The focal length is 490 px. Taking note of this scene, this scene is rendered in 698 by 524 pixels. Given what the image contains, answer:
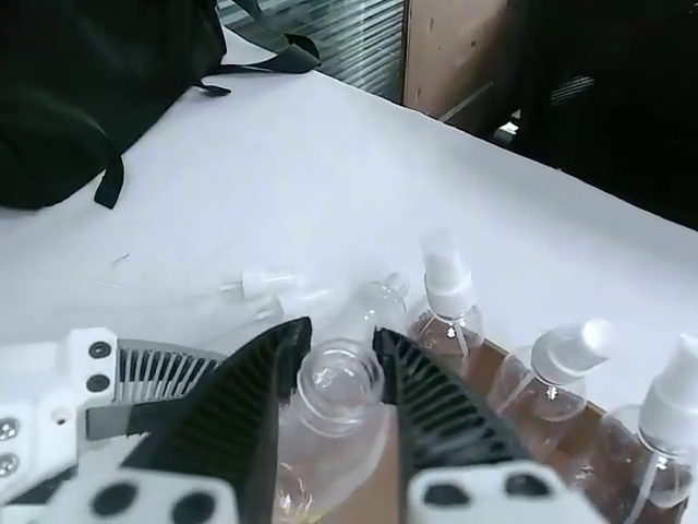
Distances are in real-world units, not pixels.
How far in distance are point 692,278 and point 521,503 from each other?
1.287 ft

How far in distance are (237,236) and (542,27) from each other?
359 millimetres

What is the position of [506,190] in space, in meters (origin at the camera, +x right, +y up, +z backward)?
(0.150, 0.061, -0.456)

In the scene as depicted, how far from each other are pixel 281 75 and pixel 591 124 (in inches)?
13.79

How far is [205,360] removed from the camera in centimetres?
18.0

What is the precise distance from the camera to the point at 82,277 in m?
0.392

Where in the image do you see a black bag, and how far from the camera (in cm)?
(87, 88), 47.2 cm

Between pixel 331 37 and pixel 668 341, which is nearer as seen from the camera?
pixel 668 341

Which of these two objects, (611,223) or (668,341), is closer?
(668,341)

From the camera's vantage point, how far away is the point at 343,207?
0.444m

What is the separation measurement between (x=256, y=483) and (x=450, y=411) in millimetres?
40

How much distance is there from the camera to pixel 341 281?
0.390 m

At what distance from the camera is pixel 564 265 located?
39.5 cm

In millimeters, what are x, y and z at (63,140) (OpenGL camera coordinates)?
(-249, 105, -444)

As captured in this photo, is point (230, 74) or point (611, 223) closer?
point (611, 223)

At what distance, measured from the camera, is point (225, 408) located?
0.098 metres

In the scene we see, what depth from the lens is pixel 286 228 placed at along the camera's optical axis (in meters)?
0.427

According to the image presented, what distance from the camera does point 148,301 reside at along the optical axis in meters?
0.377
